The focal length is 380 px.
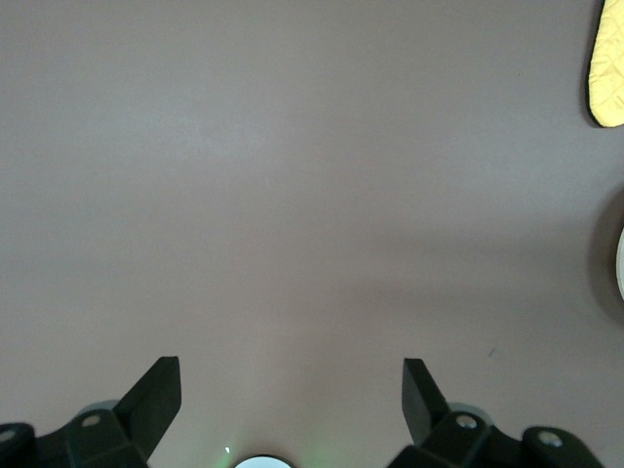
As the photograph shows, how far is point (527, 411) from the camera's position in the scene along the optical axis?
0.687 meters

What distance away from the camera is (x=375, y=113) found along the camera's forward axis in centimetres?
60.8

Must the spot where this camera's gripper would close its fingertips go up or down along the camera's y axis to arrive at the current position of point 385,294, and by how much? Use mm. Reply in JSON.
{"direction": "down", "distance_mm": 36}

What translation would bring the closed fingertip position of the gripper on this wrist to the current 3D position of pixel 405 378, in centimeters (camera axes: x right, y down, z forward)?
(4.6, -0.6, -1.4)

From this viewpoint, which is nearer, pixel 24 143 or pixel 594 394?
pixel 24 143

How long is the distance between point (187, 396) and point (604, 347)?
755mm

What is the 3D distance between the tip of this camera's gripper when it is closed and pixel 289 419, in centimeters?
60.0

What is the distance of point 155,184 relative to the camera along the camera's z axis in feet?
2.076

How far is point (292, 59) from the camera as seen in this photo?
0.597 meters

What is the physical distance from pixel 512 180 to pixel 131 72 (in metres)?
0.648

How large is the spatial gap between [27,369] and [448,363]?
2.522 feet

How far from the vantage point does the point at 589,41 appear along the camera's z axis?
587mm

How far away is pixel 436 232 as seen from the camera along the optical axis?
63.8cm

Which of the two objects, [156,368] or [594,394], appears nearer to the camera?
[156,368]

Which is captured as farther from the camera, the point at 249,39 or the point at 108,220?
the point at 108,220

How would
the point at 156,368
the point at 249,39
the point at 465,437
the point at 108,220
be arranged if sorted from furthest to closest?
the point at 108,220, the point at 249,39, the point at 156,368, the point at 465,437

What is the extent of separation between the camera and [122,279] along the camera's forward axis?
0.660 metres

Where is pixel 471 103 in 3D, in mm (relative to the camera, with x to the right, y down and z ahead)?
(252, -216, 604)

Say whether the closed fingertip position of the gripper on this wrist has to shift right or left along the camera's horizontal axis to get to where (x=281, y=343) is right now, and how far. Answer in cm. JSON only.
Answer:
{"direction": "left", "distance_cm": 5.0}

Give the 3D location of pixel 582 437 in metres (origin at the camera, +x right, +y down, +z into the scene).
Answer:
(0.494, 0.368, 0.693)

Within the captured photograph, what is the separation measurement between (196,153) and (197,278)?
0.213 metres

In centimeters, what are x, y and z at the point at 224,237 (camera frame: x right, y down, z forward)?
(-15.4, -0.1, 64.5)

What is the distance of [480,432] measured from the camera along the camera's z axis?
0.328 ft

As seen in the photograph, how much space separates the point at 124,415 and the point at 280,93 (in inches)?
22.40

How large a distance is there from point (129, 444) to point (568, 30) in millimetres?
760

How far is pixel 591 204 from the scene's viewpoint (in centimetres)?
62.6

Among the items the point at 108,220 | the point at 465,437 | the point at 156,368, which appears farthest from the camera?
the point at 108,220
